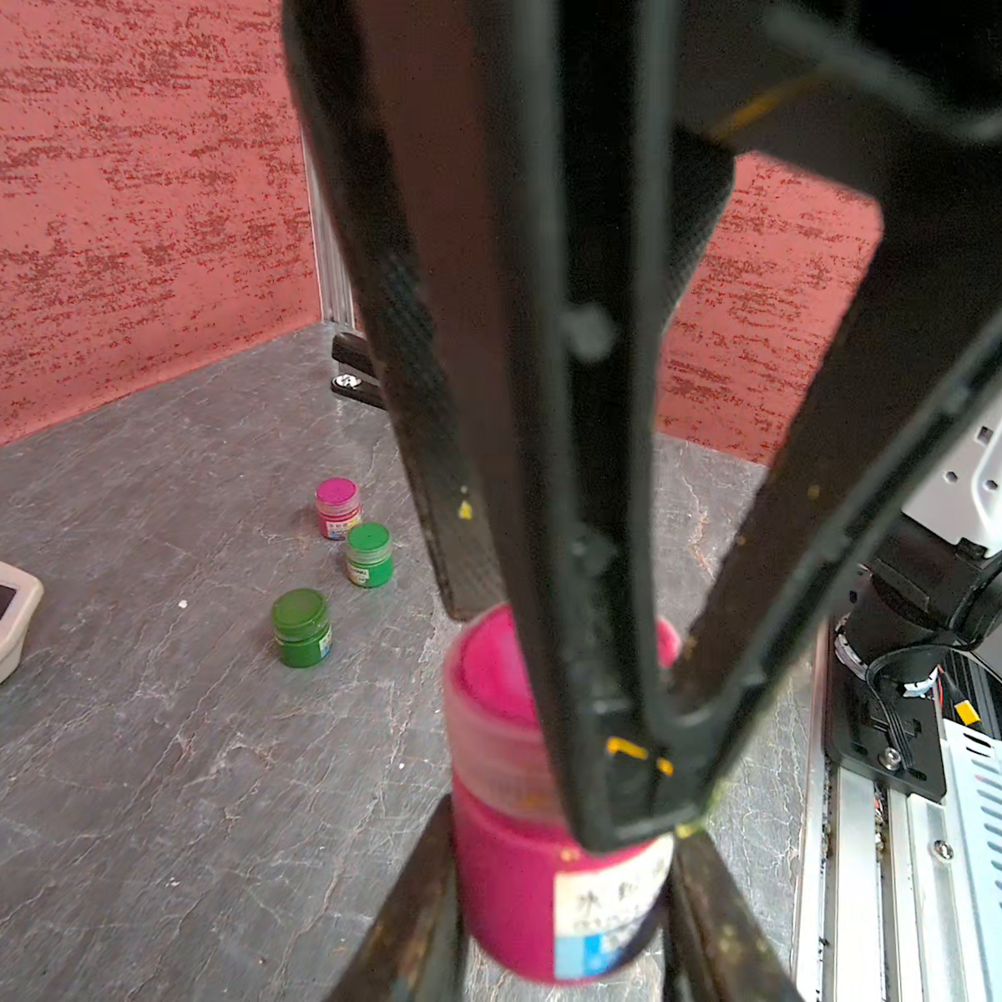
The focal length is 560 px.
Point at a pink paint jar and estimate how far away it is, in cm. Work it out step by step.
Location: (513, 887)
Edge pixels: (444, 710), (629, 961)
Apparent span = sqrt((629 - 444)^2 + (961 - 710)^2) = 312 px
Real span ≈ 3.8 cm
Depth = focal length * real span / apparent span = 560 * 3.8 / 312 = 6.8 cm
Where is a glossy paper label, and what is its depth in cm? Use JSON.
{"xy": [609, 903], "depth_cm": 6.8}
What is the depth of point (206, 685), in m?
0.351
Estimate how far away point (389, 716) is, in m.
0.352
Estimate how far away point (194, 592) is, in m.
0.406
